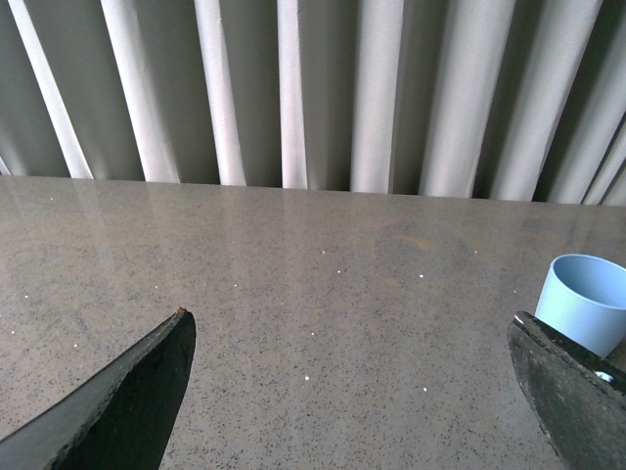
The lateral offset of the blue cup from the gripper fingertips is 0.220 m to the right.
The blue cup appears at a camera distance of 0.329 m.
